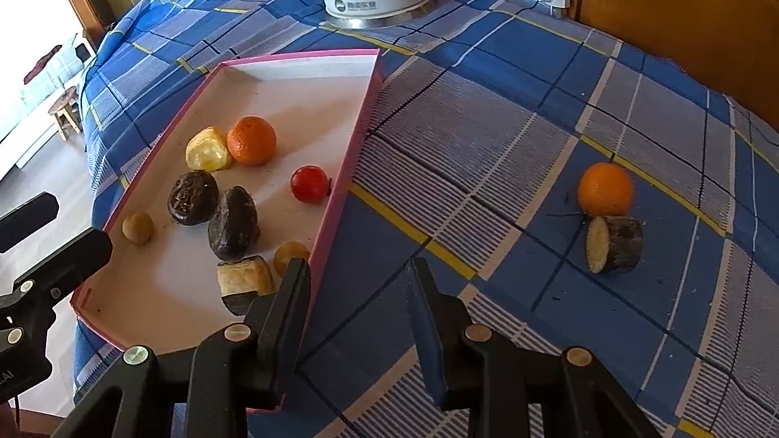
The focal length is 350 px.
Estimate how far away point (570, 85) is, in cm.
27.9
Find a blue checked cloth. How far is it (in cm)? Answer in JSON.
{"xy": [499, 97], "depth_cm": 28.1}
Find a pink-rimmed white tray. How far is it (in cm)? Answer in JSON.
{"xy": [156, 296], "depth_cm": 21.3}
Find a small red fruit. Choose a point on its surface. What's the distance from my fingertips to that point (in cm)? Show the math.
Where the fingertips would meet: pixel (359, 270), depth: about 12.9 cm
Small red fruit: pixel (309, 184), depth: about 22.8 cm
Forward = object depth - fingertip depth = 22.8 - 12.9 = 9.9 cm
Right of the fingertips: about -3.3 cm
Down from the fingertips: about -3.1 cm
Distance = sqrt(forward^2 + right^2 + down^2) = sqrt(9.9^2 + (-3.3)^2 + (-3.1)^2) = 10.9 cm
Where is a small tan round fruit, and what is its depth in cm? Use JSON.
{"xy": [138, 224], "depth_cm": 23.4}
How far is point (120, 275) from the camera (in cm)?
22.9
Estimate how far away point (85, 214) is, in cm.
114.0
